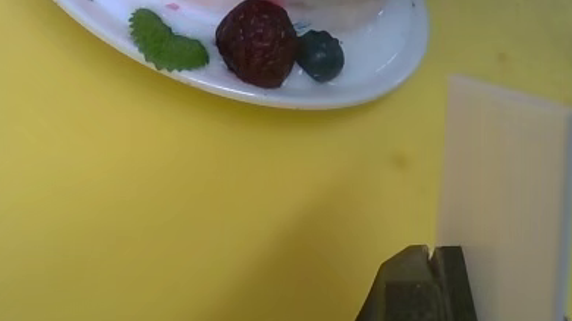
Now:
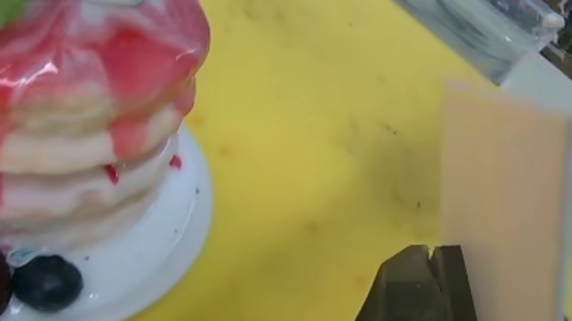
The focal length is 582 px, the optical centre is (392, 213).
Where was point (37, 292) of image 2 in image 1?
[312, 60]
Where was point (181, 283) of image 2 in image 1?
[403, 85]
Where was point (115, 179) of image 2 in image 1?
out of view
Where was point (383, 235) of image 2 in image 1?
[564, 73]
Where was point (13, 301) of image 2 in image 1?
[296, 65]
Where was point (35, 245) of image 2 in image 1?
[307, 21]
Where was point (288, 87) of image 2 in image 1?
out of view
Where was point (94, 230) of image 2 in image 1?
[346, 18]
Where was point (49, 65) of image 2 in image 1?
out of view
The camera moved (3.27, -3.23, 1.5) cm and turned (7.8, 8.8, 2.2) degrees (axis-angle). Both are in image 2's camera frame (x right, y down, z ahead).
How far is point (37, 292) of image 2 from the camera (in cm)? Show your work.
Match in image 1: (312, 60)
Lens distortion: small
Corrected for the turn = (312, 60) rotated by (-7.8, -8.8, -2.2) degrees = (217, 144)
Shift in x = 217 − 37 = 180 px
Pixels from centre = 217 − 392 = -175 px
Depth = (focal length × move right − pixels from centre × move ahead) / shift = (582 × 3.27 − (-175) × 1.5) / 180 = (1903.14 − (-262.5)) / 180 = 2165.64 / 180 = 12.0 cm
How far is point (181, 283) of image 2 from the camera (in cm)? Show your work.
Match in image 1: (403, 85)
Lens distortion: small
Corrected for the turn = (403, 85) rotated by (-7.8, -8.8, -2.2) degrees = (310, 167)
Shift in x = 310 − 181 = 129 px
Pixels from centre = 310 − 392 = -82 px
Depth = (focal length × move right − pixels from centre × move ahead) / shift = (582 × 3.27 − (-82) × 1.5) / 129 = (1903.14 − (-123)) / 129 = 2026.14 / 129 = 15.7 cm
